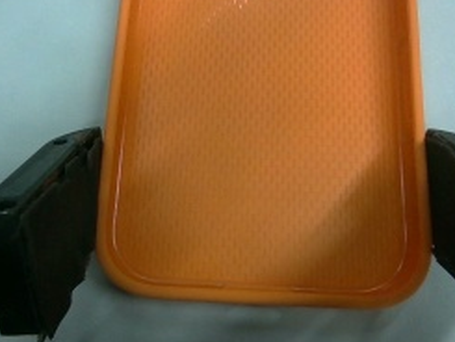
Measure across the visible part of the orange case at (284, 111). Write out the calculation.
Actual size ≈ 7.0 cm
Edge pixels: (108, 111), (420, 111)
Size in the image = 420 - 108 = 312 px
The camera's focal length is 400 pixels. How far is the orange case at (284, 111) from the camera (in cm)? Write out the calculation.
Distance from the camera = focal length · actual size / size in the image = 400 · 7.0 / 312 = 9.0 cm
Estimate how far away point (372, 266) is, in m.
0.09
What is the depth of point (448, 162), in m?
0.08
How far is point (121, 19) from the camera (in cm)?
9.7
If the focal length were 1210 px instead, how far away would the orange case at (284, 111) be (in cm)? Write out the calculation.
Distance from the camera = focal length · actual size / size in the image = 1210 · 7.0 / 312 = 27.1 cm
